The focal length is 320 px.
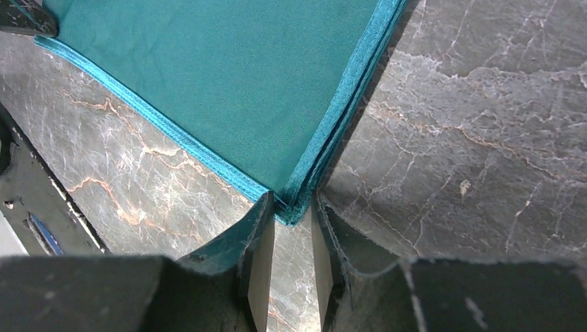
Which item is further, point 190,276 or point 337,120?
point 337,120

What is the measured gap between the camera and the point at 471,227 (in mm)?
122

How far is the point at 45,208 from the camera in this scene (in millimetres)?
306

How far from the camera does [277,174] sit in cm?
15.9

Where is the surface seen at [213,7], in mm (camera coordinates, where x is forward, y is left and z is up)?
(160, 40, 80)

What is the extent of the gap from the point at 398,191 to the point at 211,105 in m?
0.11

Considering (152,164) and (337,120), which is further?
(152,164)

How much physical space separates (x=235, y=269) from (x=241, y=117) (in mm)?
112

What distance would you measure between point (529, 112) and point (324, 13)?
0.278 feet

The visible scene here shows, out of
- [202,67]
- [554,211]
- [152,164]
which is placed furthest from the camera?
[152,164]

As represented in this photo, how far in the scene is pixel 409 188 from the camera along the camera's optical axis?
0.13 m

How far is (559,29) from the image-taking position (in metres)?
0.10

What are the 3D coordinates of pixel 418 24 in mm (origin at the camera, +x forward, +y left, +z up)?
(117, -46, 52)

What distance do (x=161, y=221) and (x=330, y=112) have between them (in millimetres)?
148

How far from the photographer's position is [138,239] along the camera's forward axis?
240mm

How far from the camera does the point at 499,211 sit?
116 millimetres

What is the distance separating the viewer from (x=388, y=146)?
0.432ft

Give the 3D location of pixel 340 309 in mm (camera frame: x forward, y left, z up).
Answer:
(58, -9, -26)

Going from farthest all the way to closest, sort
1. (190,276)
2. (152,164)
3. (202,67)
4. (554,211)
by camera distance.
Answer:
1. (152,164)
2. (202,67)
3. (554,211)
4. (190,276)

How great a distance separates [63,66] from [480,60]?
280 millimetres

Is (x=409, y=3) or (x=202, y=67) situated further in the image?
(x=202, y=67)

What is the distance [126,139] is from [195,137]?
0.07 m

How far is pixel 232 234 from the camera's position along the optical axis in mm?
94
